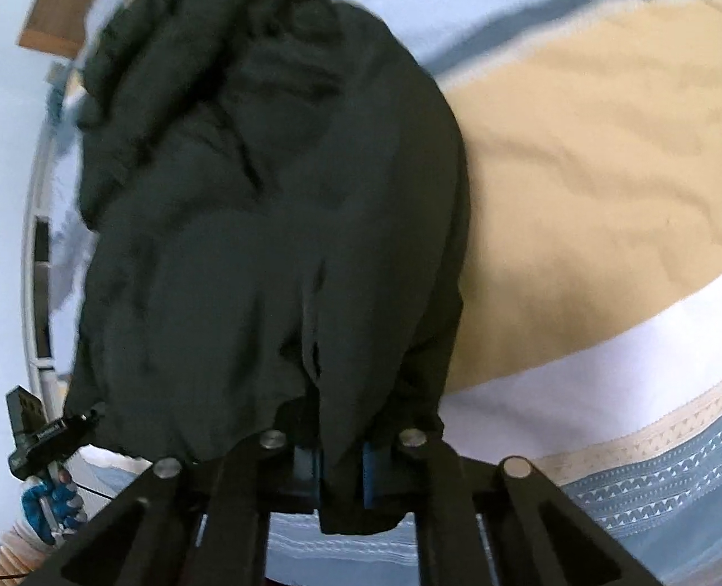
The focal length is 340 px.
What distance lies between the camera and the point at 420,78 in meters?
0.149

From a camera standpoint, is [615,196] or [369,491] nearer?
[369,491]

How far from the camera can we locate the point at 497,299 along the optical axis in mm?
167

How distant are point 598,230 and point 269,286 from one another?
0.559 ft

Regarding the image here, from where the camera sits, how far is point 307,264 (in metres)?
0.160

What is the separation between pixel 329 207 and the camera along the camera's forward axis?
162 millimetres

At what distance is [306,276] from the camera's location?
160 mm

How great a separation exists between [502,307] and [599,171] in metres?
0.090

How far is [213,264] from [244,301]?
3.9 centimetres

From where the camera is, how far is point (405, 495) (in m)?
0.070

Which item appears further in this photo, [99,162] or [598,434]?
[99,162]

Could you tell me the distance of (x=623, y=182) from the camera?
0.130m

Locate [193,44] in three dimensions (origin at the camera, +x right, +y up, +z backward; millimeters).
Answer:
(-137, 207, -206)

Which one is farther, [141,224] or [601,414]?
[141,224]

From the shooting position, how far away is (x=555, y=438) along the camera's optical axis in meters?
0.147

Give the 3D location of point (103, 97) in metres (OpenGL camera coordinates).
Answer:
(-0.280, 0.214, -0.251)

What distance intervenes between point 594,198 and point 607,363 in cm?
8.2

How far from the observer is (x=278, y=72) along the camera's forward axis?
0.195 metres

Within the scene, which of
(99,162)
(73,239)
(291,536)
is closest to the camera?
(291,536)

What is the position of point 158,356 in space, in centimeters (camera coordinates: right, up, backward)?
(-14.7, -4.8, -21.7)

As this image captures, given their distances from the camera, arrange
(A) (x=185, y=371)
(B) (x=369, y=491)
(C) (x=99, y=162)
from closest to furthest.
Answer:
(B) (x=369, y=491) < (A) (x=185, y=371) < (C) (x=99, y=162)

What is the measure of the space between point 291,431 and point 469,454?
127 mm

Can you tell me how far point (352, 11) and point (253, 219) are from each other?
15.0 centimetres
